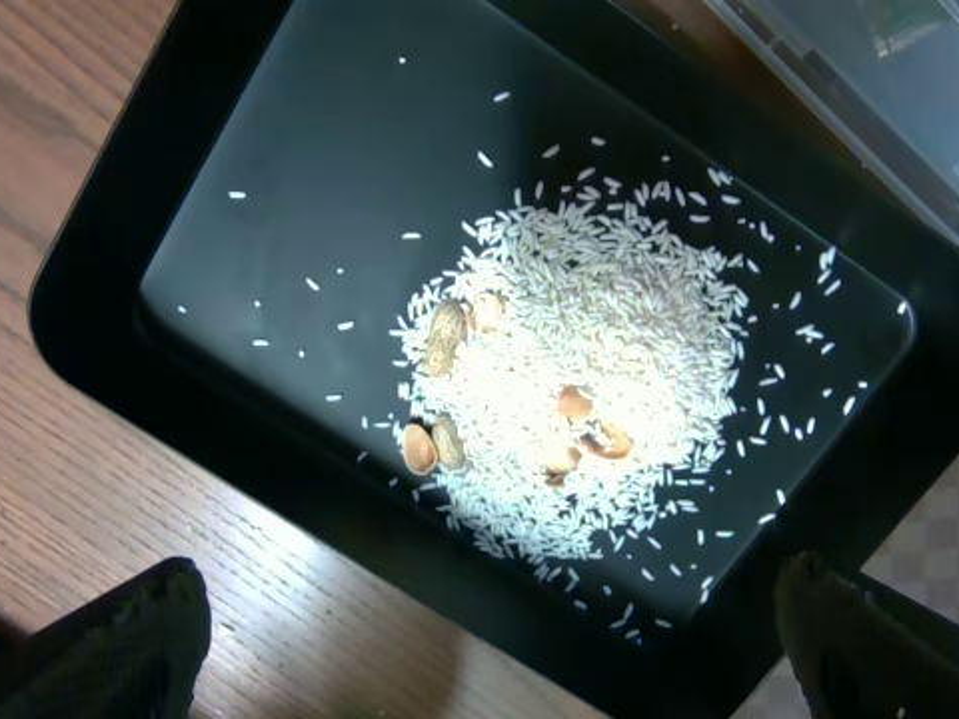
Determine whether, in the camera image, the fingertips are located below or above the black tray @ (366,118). The fingertips appear below the black tray @ (366,118) in the camera image.
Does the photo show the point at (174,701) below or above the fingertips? The point at (174,701) appears below the fingertips in the photo.
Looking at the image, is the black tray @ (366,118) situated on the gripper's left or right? Left, as far as I can tell.
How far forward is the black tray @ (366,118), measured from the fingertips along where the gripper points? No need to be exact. The black tray @ (366,118) is 17 cm ahead.
